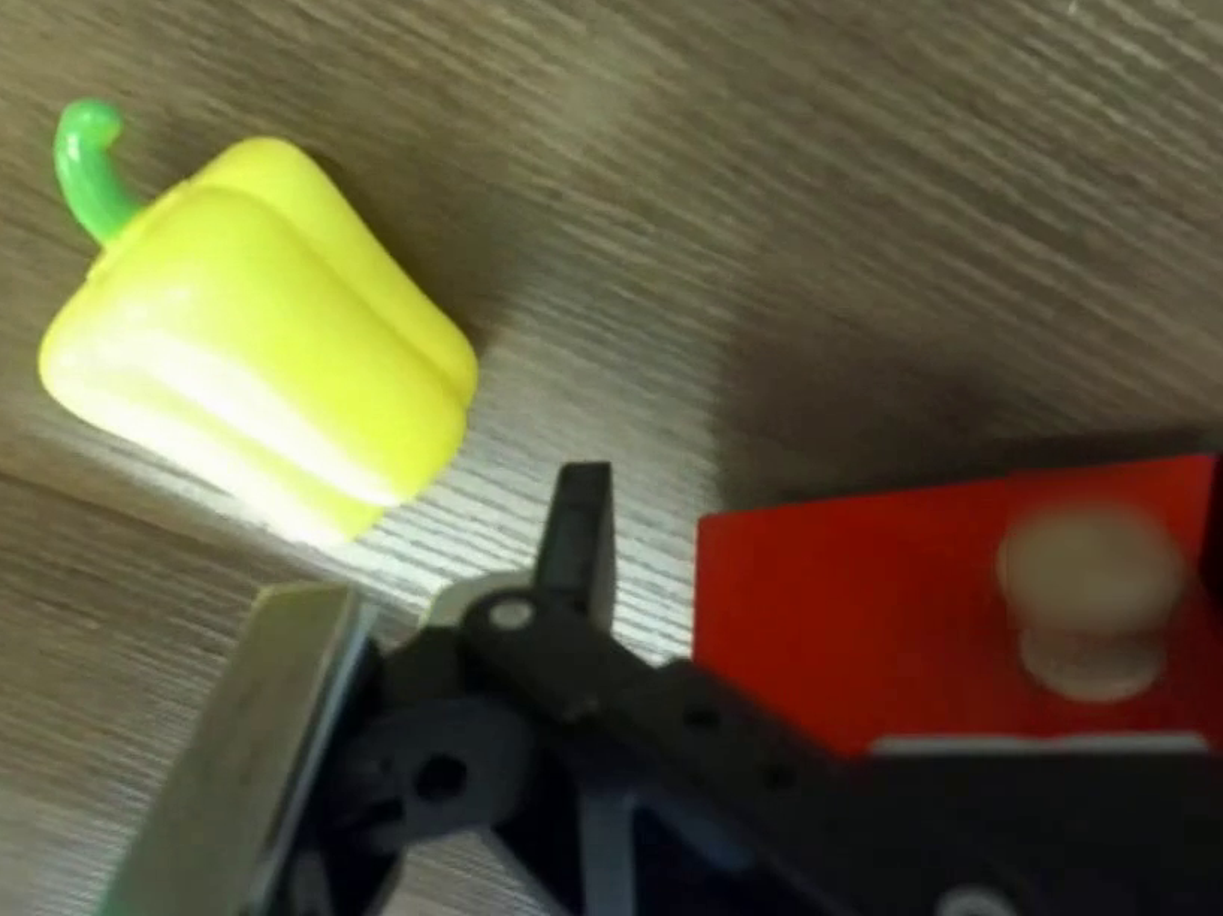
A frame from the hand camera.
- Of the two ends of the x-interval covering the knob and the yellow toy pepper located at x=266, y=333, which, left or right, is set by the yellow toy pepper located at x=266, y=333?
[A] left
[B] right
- [A]
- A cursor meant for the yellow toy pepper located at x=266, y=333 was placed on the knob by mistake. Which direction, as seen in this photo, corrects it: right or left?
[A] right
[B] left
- [B]
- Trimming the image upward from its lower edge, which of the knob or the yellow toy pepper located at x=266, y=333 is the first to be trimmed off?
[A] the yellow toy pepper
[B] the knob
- [B]
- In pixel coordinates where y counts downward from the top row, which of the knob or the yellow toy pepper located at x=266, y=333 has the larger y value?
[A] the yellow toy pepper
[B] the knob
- [B]
